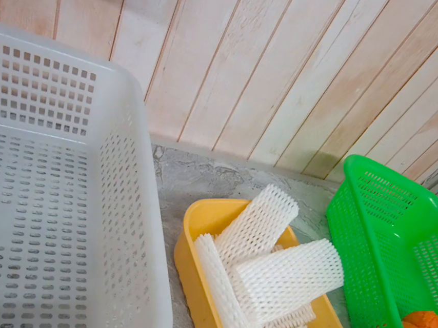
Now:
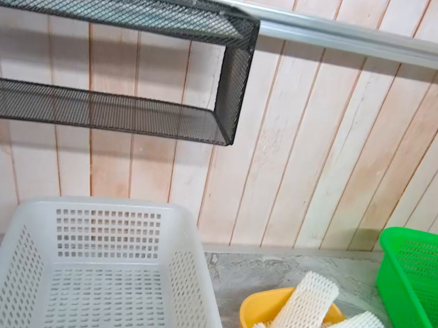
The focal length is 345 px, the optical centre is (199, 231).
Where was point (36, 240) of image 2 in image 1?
out of view
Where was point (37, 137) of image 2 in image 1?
out of view
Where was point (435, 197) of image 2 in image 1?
[401, 132]
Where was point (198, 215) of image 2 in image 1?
[146, 92]
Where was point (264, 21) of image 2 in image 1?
out of view
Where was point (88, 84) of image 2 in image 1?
out of view
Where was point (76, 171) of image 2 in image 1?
out of view
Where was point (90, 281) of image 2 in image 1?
out of view
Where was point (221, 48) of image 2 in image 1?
out of view
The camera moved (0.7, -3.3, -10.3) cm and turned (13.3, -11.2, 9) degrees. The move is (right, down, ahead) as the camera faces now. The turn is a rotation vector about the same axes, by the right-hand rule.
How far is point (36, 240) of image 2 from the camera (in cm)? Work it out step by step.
Match in image 1: out of view, so can't triangulate
Depth by eye: about 50.6 cm
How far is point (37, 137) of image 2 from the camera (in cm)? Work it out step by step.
Match in image 1: out of view, so can't triangulate
Depth by eye: about 52.4 cm
